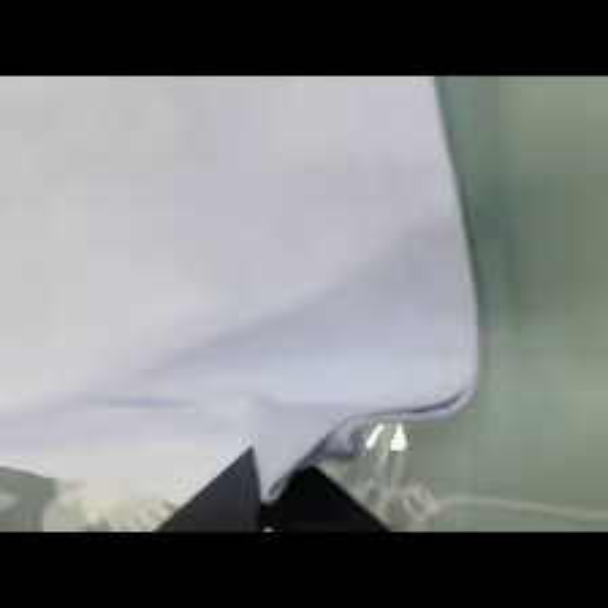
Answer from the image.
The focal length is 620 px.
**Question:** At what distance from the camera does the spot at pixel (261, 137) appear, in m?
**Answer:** I'd estimate 0.175 meters.

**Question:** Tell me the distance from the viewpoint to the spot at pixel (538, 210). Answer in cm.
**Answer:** It's about 14.3 centimeters away.

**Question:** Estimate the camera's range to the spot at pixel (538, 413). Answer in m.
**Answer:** 0.171 meters from the camera.

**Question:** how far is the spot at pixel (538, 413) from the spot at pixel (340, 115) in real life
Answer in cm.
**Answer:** About 9.6 centimeters, straight-line.

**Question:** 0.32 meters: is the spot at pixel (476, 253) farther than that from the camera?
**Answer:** No.

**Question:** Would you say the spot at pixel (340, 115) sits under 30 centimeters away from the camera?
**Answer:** Yes.

